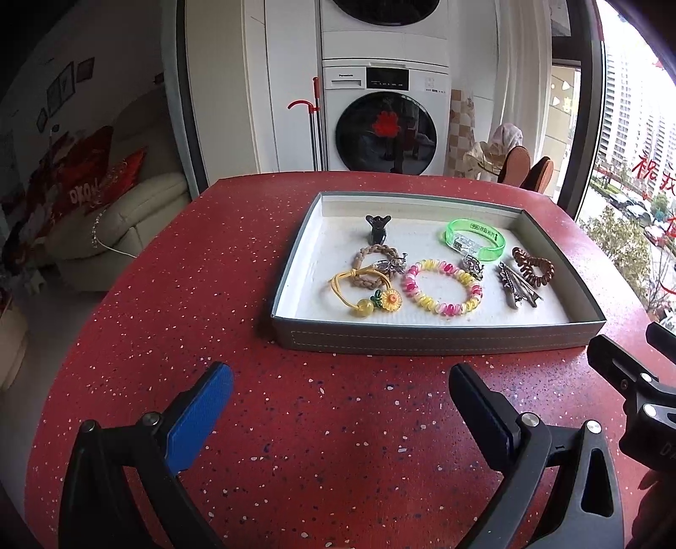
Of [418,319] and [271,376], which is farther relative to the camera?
[418,319]

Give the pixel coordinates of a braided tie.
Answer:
(376, 257)

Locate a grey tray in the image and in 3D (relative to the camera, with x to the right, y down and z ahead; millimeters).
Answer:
(427, 338), at (56, 32, 162)

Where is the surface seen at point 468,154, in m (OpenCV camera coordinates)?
(0.540, -0.572, 0.902)

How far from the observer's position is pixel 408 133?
1067 mm

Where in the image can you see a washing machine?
(385, 122)

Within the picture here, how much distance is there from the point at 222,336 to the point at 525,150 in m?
1.04

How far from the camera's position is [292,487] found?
11.6 centimetres

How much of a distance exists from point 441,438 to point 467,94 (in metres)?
1.47

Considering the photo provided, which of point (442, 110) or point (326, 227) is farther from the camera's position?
point (442, 110)

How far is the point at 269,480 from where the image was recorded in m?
0.12

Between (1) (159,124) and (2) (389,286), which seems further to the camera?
(1) (159,124)

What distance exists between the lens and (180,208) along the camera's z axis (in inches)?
39.78

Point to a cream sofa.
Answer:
(114,219)

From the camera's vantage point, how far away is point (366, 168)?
3.987ft

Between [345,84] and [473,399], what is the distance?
1.29 metres

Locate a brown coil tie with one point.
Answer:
[533,265]

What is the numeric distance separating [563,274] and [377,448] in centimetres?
26.4

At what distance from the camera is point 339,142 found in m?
1.13

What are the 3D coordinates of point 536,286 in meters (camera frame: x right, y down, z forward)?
(0.209, -0.003, 0.223)

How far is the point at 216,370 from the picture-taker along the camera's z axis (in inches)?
3.71

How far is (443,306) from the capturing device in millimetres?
201

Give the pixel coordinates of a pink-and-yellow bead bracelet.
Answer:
(442, 287)
